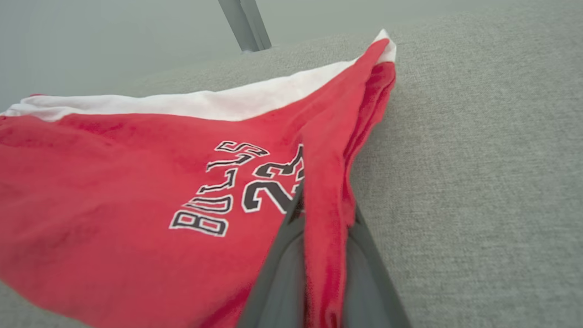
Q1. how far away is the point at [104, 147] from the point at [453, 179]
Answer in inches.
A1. ~8.0in.

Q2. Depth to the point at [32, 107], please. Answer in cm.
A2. ~23.5cm.

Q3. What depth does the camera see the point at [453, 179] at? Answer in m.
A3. ~0.124m.

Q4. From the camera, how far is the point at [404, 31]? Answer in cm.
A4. ~23.8cm.

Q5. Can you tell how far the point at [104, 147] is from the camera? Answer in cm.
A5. ~18.0cm.

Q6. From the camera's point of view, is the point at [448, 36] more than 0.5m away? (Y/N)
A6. N.

